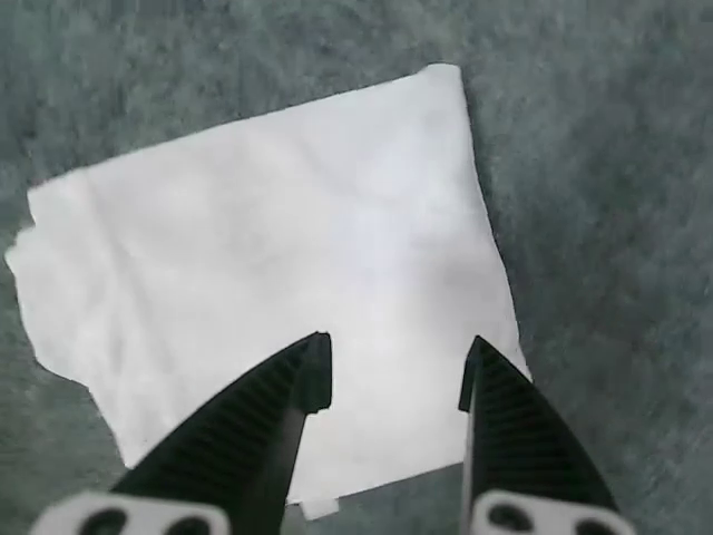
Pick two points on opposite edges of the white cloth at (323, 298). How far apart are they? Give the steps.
Real span ≈ 18.9 cm
Opposite edges: (59, 374), (496, 249)
Span in the image = √((496 − 59)² + (374 − 249)²) = 455 px
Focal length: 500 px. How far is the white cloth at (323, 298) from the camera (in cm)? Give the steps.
Depth = focal length × real span / span in the image = 500 × 18.9 / 455 = 20.8 cm
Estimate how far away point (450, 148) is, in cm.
20.8
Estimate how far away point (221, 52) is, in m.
0.191
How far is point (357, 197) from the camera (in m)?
0.207
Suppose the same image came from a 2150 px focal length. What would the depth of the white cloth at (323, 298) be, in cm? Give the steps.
Depth = focal length × real span / span in the image = 2150 × 18.9 / 455 = 89.3 cm
